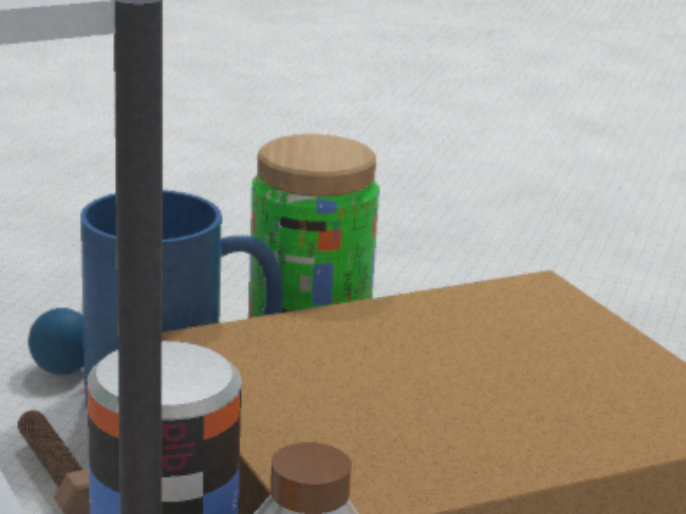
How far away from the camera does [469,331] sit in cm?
82.3

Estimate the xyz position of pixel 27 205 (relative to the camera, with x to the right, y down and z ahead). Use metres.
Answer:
(-0.238, -0.039, 1.133)

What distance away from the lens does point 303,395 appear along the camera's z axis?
2.448 feet

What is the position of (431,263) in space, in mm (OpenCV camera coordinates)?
(61, 4, 1070)

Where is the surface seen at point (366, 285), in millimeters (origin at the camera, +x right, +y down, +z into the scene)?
(14, 17, 884)

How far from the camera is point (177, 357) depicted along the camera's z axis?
2.144 ft

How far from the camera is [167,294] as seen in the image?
80.2 centimetres

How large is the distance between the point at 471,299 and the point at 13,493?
27.9 cm

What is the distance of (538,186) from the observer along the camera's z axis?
1221 mm

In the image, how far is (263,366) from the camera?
0.77 m

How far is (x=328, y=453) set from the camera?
22.52 inches

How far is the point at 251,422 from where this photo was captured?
0.72m

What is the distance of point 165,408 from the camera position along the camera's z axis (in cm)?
61.4
